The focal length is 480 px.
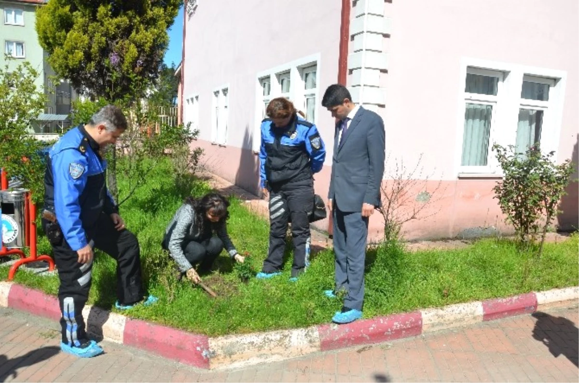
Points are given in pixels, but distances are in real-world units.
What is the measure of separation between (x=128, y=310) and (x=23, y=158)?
228 centimetres

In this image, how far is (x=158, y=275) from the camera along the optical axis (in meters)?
4.45

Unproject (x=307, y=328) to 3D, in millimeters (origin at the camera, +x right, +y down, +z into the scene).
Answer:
(147, 1111, 3932)

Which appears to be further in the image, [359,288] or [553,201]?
[553,201]

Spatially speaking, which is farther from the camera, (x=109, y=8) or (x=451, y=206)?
(x=109, y=8)

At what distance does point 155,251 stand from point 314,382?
2.27 m

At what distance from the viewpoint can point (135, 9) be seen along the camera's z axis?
9.43 metres

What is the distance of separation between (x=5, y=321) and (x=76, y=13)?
23.7 ft

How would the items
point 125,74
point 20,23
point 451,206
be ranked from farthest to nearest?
point 20,23 → point 125,74 → point 451,206

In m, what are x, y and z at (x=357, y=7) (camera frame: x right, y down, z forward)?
(0.91, -2.47, 6.50)

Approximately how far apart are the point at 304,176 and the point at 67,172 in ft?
7.45

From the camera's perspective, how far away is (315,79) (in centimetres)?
810

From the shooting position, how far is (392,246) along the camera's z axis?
503 cm

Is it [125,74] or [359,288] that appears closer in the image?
[359,288]

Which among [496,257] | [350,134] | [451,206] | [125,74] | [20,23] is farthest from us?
[20,23]

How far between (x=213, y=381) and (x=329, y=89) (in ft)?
8.01

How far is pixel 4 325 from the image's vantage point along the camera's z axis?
4238 millimetres

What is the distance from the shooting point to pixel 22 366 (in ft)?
11.6

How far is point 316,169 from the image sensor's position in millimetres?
4965

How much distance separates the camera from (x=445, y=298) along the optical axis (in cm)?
463

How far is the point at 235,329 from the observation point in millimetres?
3812

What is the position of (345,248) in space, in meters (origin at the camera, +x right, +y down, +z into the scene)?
(0.49, 0.50, 4.23)

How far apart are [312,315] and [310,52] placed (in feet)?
16.7
